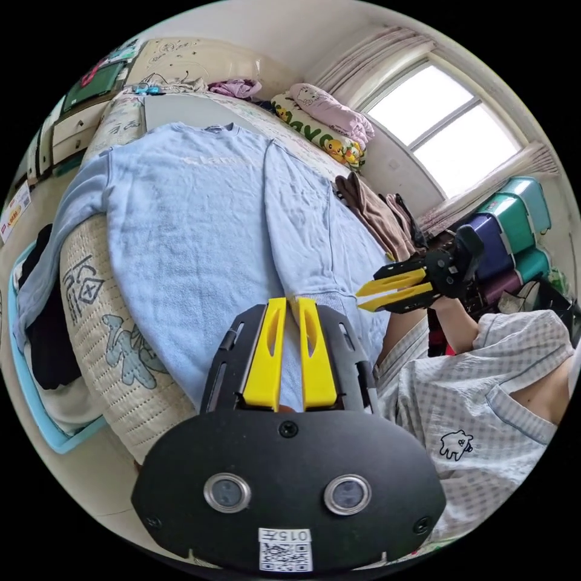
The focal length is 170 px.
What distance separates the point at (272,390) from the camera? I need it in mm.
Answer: Depth: 63 mm.
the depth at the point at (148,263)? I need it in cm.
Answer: About 13.6 cm.
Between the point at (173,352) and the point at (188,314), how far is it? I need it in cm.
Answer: It comes to 3.9 cm.
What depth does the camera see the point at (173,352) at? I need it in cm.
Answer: 11.9 cm, roughly.
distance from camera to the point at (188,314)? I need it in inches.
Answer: Approximately 5.6 in.
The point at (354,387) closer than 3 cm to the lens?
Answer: Nope
